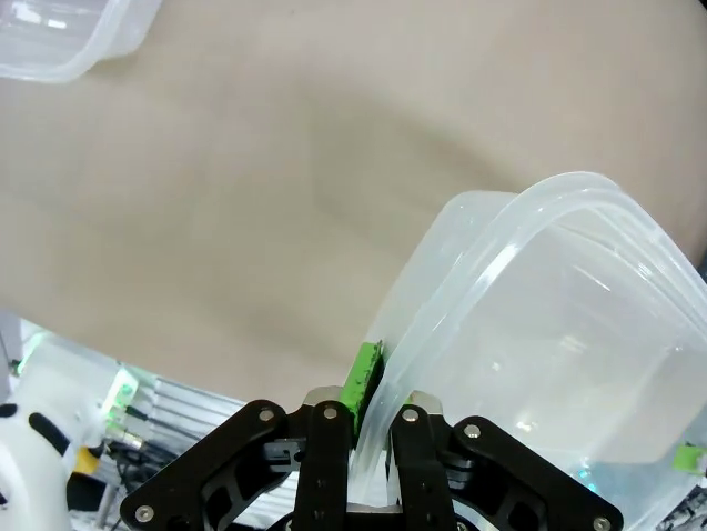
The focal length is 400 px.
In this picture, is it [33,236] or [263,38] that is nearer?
[263,38]

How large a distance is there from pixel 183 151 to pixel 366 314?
0.20 m

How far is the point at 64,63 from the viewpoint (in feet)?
0.50

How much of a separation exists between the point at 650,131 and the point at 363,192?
29.2cm

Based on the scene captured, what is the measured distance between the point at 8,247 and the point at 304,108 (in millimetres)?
307

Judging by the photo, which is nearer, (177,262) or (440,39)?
(440,39)

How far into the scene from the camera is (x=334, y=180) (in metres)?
0.30

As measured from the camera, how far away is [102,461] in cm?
55.3

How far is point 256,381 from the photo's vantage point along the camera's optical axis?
0.36m

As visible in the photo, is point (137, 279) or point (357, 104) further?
point (137, 279)

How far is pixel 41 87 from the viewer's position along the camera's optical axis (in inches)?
9.17

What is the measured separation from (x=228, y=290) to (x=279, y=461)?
238mm

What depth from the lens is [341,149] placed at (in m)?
0.29

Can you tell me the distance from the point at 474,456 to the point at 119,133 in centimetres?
30.8

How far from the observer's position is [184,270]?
12.26 inches

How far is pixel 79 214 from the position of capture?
0.921ft

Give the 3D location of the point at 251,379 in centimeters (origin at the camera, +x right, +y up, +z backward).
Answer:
(-9.6, -10.7, -36.2)

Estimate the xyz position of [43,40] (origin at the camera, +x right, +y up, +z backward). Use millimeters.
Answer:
(-250, 183, -217)

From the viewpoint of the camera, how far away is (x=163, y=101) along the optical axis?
257 mm

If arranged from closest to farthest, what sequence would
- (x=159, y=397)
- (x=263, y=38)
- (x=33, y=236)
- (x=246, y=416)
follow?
(x=246, y=416) < (x=263, y=38) < (x=33, y=236) < (x=159, y=397)

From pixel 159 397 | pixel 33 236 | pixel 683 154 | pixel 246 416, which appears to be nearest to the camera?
pixel 246 416

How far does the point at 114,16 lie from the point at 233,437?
0.660 feet

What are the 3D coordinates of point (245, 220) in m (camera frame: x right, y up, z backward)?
(-0.083, 0.035, -0.301)
